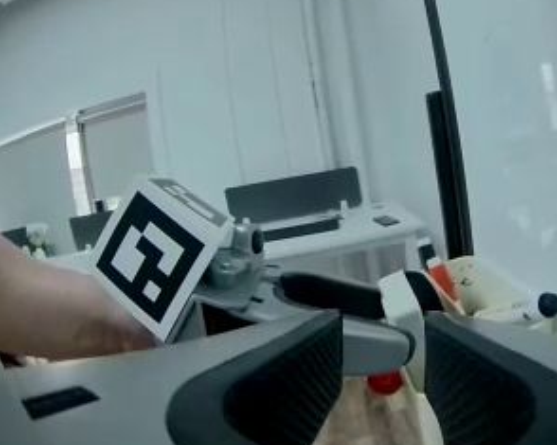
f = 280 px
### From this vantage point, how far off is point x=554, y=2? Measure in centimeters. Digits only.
6.6

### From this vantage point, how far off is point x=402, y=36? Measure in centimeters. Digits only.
107.6

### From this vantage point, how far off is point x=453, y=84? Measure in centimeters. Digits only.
19.3

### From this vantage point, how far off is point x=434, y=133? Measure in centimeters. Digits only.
23.7

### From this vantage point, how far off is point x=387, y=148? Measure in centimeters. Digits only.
170.2

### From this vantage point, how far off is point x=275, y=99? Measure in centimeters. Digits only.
178.1

